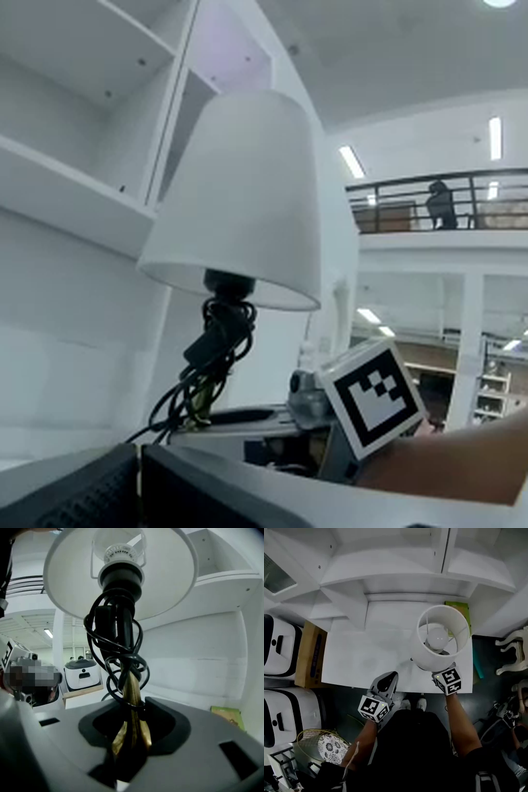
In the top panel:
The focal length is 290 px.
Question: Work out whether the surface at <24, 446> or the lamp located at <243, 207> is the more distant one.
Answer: surface at <24, 446>

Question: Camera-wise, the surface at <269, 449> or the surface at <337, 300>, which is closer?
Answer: surface at <269, 449>

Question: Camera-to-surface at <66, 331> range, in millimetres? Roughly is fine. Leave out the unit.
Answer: 489

